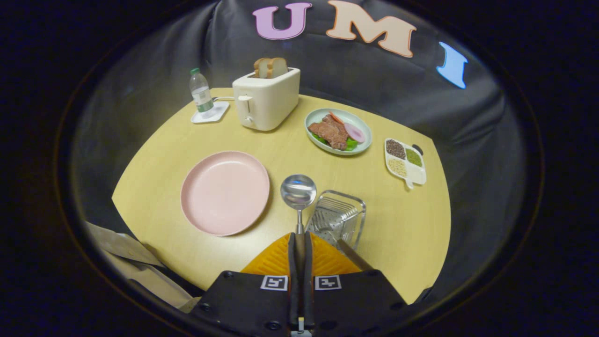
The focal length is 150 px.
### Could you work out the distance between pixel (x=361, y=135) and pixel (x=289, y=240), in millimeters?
about 419 millimeters

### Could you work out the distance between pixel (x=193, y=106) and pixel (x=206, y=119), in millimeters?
about 199 millimeters

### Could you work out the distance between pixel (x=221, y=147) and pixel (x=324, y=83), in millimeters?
about 556 millimeters

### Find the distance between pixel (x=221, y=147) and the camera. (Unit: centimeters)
about 38.4 centimeters

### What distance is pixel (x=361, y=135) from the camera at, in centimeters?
about 43.6 centimeters

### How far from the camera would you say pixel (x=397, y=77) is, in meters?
about 0.418 meters

